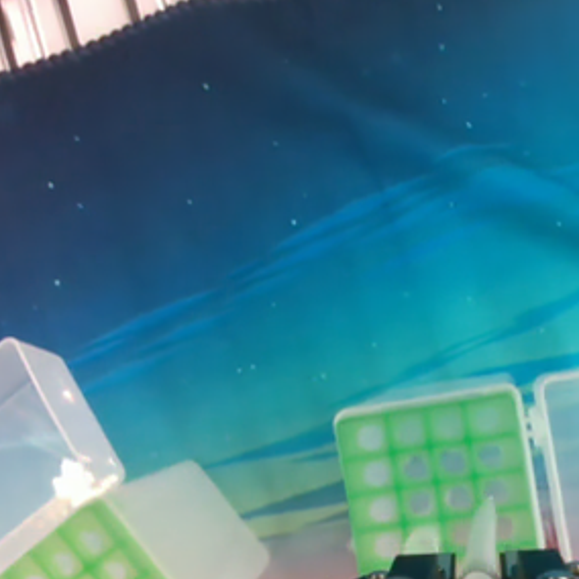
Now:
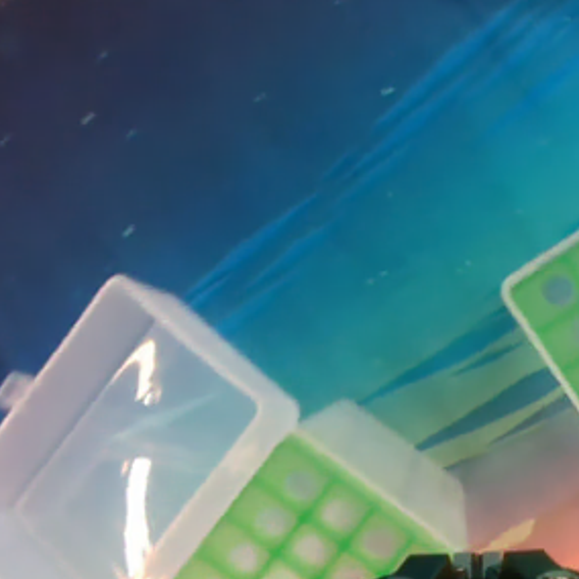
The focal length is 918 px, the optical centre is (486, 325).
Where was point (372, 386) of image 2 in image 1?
[216, 455]
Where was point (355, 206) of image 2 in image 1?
[242, 310]
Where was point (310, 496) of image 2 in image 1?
[97, 552]
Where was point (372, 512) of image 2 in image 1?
[141, 577]
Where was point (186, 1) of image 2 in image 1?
[149, 115]
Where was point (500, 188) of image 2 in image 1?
[362, 325]
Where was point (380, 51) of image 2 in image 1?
[292, 193]
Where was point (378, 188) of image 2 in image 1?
[264, 300]
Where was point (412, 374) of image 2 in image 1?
[254, 456]
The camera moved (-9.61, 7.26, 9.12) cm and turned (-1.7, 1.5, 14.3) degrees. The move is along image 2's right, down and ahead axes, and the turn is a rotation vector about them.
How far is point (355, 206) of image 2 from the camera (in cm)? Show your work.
Same point in image 1: (242, 310)
Lens distortion: small
Without the rotation = (242, 310) rotated by (1.7, -1.5, -14.3) degrees = (217, 347)
Parallax in y = 347 - 206 = 141 px
Pixels from centre = 347 - 325 = 22 px
Depth = (focal length * move down - pixels from centre * move ahead) / parallax = (918 * 7.26 - 22 * 9.12) / 141 = (6664.68 - 200.64) / 141 = 6464.04 / 141 = 45.8 cm
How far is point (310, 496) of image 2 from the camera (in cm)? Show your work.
Same point in image 1: (97, 552)
Lens distortion: small
Without the rotation = (97, 552) rotated by (1.7, -1.5, -14.3) degrees = (137, 618)
Parallax in x = 137 - 310 = -173 px
Pixels from centre = 137 - 486 = -349 px
Depth = (focal length * move right - pixels from centre * move ahead) / parallax = (918 * (-9.61) - (-349) * 9.12) / (-173) = (-8821.98 - (-3182.88)) / (-173) = -5639.1 / (-173) = 32.6 cm
